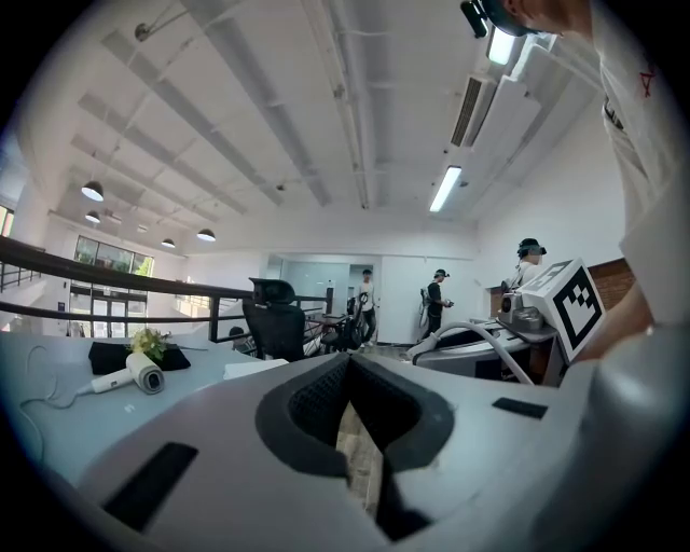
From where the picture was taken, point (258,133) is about 2194 millimeters away.
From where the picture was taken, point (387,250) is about 3936 millimeters away.
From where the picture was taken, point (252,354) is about 1394 millimeters away.
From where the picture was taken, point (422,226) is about 3865 millimeters away.
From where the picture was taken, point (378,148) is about 2386 millimeters away.
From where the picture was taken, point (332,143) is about 2458 millimeters away.
